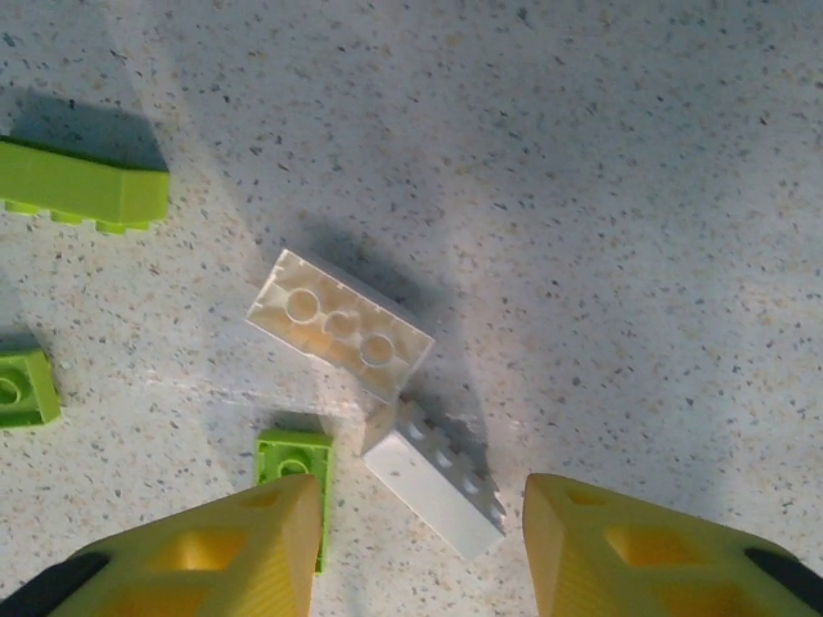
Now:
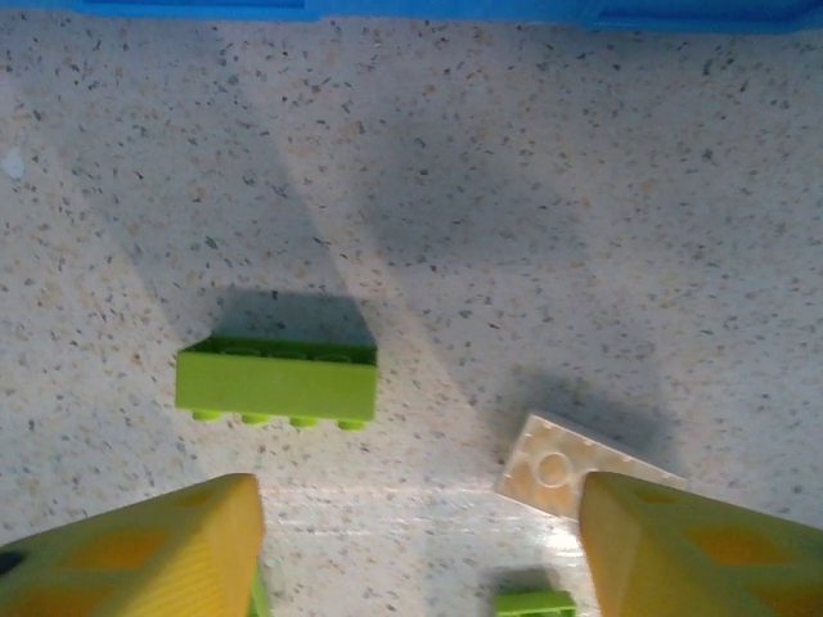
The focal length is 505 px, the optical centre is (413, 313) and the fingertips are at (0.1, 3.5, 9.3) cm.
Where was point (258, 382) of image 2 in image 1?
[10, 168]
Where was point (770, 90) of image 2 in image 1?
out of view
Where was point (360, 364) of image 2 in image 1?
[114, 167]
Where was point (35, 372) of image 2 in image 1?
out of view
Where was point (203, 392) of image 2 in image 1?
out of view
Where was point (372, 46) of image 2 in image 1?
out of view
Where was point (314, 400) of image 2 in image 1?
[68, 195]
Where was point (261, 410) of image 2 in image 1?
[18, 198]
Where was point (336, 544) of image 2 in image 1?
[125, 357]
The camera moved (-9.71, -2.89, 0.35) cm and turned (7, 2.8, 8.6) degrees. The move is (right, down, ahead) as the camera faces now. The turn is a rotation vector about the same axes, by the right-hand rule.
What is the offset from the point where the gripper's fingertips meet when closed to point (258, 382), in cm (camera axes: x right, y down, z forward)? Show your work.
Same point in image 1: (10, 168)
Lens distortion: small
Corrected for the turn = (10, 168) rotated by (-7, -2.8, -8.6) degrees = (-36, 292)
Shift in x = -36 - 258 = -294 px
Pixels from centre = -36 - 413 = -449 px
Depth = (focal length * move right - pixels from centre * move ahead) / shift = (505 * (-9.71) - (-449) * 0.35) / (-294) = (-4903.55 - (-157.15)) / (-294) = -4746.4 / (-294) = 16.1 cm
Right of the camera = (x - centre x) * depth / focal length = (258 - 413) * 16.1 / 505 = -4.9 cm
Down from the camera = (y - centre y) * depth / focal length = (382 - 313) * 16.1 / 505 = 2.2 cm
Offset = (right, down, depth) - fingertips = (-4.9, 2.2, 16.1) - (0.1, 3.5, 9.3) = (-5.0, -1.3, 6.8) cm
Would the fingertips close on that exact spot? no
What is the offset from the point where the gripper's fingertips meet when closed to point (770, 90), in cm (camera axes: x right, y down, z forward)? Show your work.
Same point in image 1: out of view, so can't triangulate
Estimated depth ≈ 18.9 cm
Right of the camera ≈ 13.6 cm
Down from the camera ≈ -8.5 cm
Offset = (right, down, depth) - fingertips = (13.6, -8.5, 18.9) - (0.1, 3.5, 9.3) = (13.5, -12.0, 9.6) cm
Would the fingertips close on that exact spot? no
